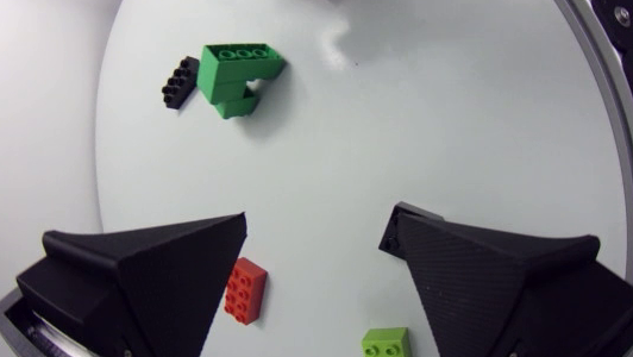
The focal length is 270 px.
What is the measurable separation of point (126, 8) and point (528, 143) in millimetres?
851

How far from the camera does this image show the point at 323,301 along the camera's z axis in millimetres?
212

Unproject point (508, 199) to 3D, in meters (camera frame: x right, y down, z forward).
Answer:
(0.122, 0.017, 0.141)

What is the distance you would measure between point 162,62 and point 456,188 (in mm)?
414

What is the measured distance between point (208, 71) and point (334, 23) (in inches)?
4.32

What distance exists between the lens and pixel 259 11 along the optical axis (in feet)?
0.774

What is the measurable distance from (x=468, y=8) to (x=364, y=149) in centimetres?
13.2

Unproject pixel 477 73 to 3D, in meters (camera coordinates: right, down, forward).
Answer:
(0.107, -0.067, 0.146)

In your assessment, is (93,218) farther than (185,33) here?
Yes

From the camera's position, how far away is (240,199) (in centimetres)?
25.1

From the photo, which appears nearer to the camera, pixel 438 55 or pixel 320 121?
pixel 438 55

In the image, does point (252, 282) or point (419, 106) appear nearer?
point (419, 106)

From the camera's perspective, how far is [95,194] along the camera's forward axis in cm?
54.3

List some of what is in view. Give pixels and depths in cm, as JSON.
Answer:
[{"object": "square brick", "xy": [386, 349], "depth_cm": 16.2}, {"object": "orange brick", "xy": [244, 289], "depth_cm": 23.0}]

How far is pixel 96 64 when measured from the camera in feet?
1.878

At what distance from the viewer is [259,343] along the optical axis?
0.253 m

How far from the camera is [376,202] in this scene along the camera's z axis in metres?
0.187

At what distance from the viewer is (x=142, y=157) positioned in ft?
1.200
